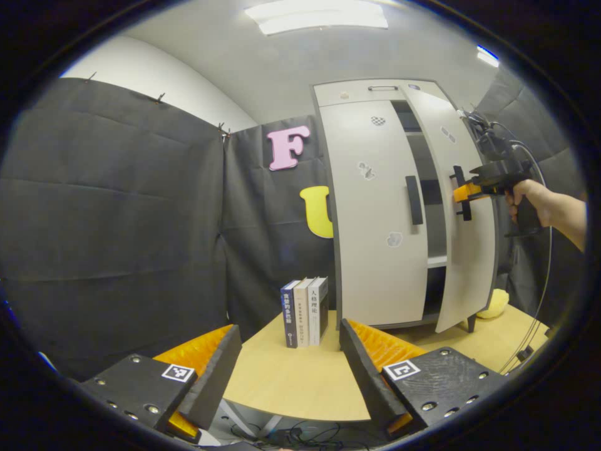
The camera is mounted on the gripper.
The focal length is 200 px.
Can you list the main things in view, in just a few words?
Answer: Cabinet, books, wooden table, letter decorations, black curtains, grippers, a hand
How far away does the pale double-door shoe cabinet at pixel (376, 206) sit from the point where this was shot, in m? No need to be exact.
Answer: 0.54 m
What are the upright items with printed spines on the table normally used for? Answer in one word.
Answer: Reading
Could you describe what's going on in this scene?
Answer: A pale cabinet stands on a light wooden table next to a few upright books, with black fabric and colourful letters behind them. On the right, a person's hand holds a black device with an orange tip at the handle of a partly open cabinet door. Two gripper jaws with orange parts reach in from the bottom of the view.
